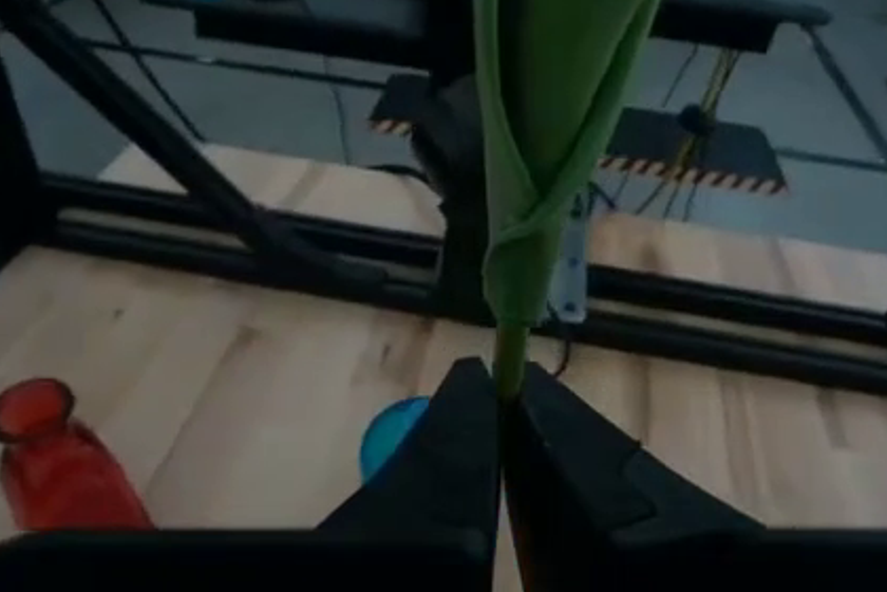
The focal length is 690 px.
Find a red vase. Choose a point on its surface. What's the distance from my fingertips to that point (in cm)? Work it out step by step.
Where the fingertips would meet: pixel (502, 387), depth ~ 10.9 cm
Red vase: pixel (64, 481), depth ~ 31.7 cm
Ahead = object depth - fingertip depth = 31.7 - 10.9 = 20.8 cm
Right of the fingertips ~ -18.4 cm
Down from the fingertips ~ 7.9 cm
Straight-line distance = sqrt(ahead**2 + right**2 + down**2) = sqrt(20.8**2 + (-18.4)**2 + 7.9**2) = 28.9 cm
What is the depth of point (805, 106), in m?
2.76
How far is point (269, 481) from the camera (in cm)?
39.9
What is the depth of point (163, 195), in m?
0.57
